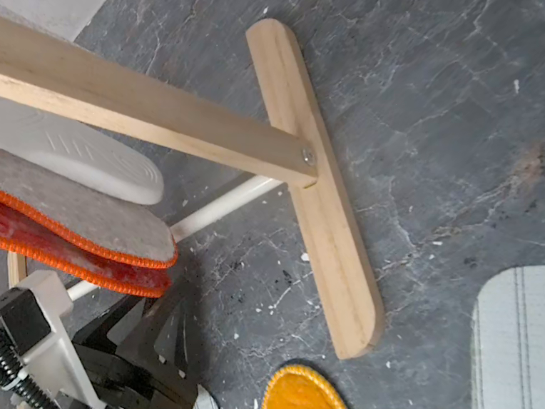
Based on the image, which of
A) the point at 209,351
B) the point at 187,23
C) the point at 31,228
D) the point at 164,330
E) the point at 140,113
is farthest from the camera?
the point at 187,23

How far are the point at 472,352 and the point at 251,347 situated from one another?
0.137m

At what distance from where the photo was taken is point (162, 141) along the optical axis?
229mm

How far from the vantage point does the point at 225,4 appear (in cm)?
40.9

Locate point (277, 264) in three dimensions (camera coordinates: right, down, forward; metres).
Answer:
(0.000, 0.039, 0.348)

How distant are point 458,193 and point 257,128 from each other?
0.109 meters

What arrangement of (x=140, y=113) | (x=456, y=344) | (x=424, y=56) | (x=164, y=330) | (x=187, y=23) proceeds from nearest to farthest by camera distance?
(x=140, y=113) → (x=456, y=344) → (x=424, y=56) → (x=164, y=330) → (x=187, y=23)

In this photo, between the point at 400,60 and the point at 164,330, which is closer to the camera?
the point at 400,60

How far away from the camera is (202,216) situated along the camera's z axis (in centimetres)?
36.5

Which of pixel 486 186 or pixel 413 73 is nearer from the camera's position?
pixel 486 186

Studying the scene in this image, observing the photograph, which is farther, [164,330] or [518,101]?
[164,330]

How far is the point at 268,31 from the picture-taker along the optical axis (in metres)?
0.362

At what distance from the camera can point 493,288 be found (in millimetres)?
275

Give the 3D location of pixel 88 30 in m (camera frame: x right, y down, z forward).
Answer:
(-0.217, -0.194, 0.539)

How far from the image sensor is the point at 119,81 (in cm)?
20.8

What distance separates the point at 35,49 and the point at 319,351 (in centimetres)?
23.9

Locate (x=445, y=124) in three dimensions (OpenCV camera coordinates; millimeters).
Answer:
(87, -40, 300)

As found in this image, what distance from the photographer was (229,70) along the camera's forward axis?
15.64 inches

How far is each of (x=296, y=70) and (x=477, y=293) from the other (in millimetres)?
165

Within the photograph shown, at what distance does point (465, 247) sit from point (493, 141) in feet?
0.168

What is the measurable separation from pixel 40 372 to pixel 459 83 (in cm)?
28.3

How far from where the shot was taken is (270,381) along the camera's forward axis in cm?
33.2

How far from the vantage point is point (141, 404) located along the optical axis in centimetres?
30.3
